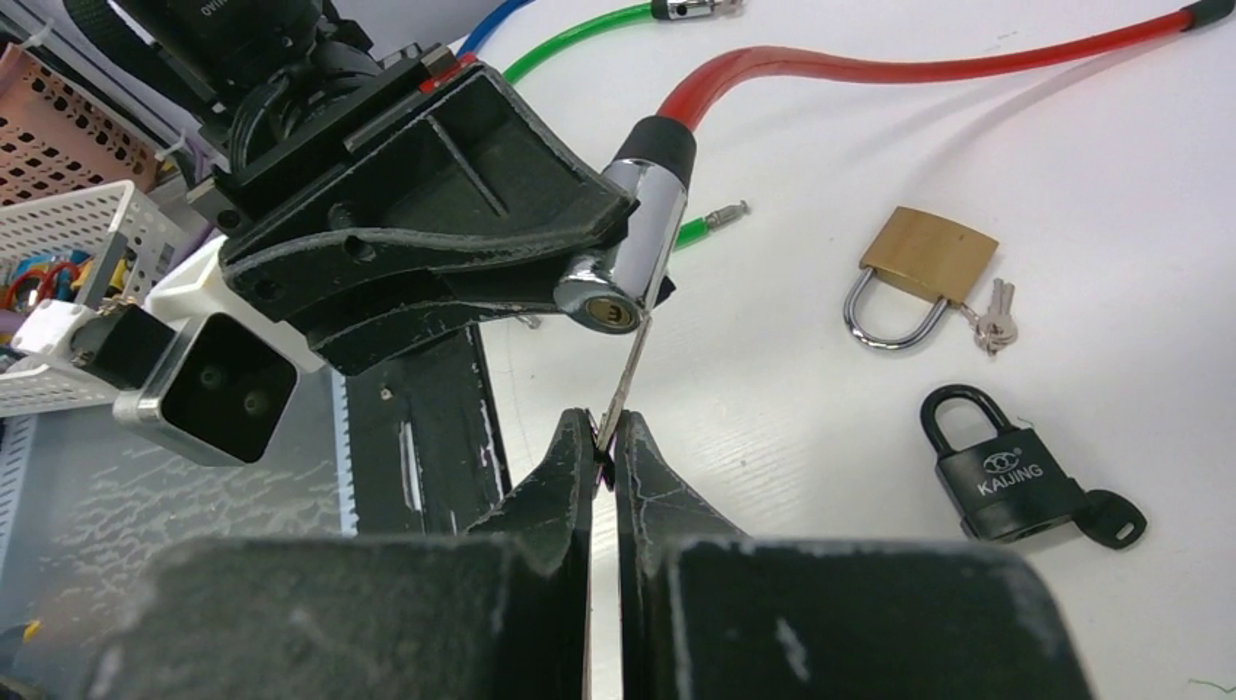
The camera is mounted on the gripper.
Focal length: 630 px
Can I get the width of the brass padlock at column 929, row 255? 0.06 m
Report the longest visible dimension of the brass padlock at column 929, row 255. 0.10 m
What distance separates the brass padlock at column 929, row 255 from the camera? 0.40 m
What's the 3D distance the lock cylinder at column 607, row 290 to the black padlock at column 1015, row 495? 0.28 m
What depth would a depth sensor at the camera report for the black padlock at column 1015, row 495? 0.32 m
